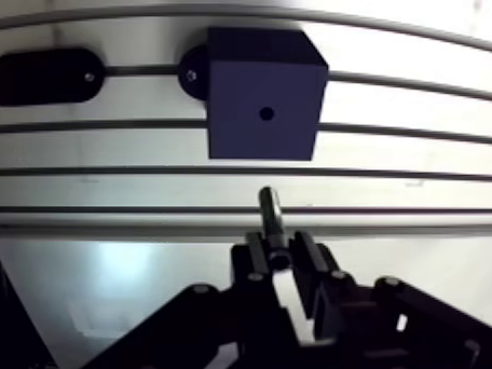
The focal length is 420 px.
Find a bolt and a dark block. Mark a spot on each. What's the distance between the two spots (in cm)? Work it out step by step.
Bolt: pixel (270, 210), depth ≈ 18.8 cm
Dark block: pixel (265, 77), depth ≈ 24.6 cm
Gap in the image plane ≈ 8.3 cm
Depth gap = 24.6 − 18.8 = 5.8 cm
Total distance = √(gap in the image plane² + depth gap²) = √(8.3² + 5.8²) = 10.1 cm
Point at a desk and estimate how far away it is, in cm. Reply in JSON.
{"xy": [462, 243], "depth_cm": 44.0}
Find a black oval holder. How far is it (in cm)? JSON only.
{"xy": [44, 77], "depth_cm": 29.7}
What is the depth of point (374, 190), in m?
0.398
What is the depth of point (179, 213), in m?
0.419
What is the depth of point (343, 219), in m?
0.428
